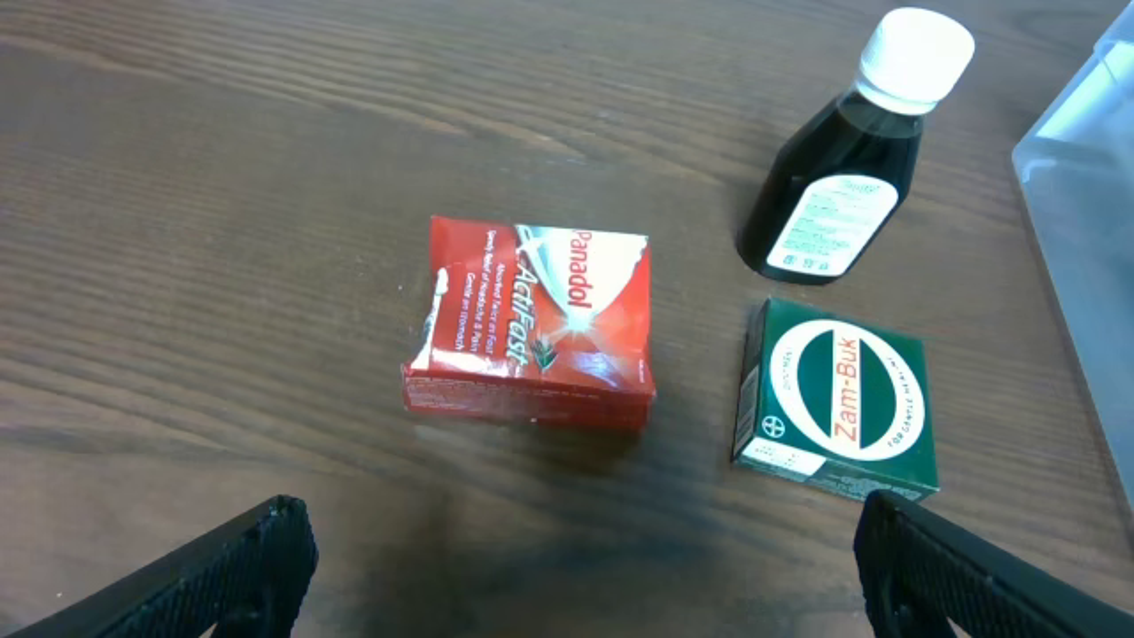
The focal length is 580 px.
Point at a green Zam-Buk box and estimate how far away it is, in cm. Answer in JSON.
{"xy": [833, 415], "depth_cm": 19.7}
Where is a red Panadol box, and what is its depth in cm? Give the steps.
Location: (534, 353)
Endpoints: (428, 315), (647, 332)
Apparent span = sqrt((647 - 428)^2 + (332 - 315)^2) = 220 px
Actual span ≈ 7.6 cm
Depth = focal length * actual span / apparent span = 580 * 7.6 / 220 = 20.0 cm
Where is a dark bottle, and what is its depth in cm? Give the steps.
Location: (837, 186)
Endpoints: (816, 116), (909, 187)
Apparent span = sqrt((909 - 816)^2 + (187 - 116)^2) = 117 px
Actual span ≈ 4.4 cm
Depth = focal length * actual span / apparent span = 580 * 4.4 / 117 = 21.8 cm
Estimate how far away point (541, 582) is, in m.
0.183
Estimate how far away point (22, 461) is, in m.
0.187
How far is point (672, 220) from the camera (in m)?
0.277
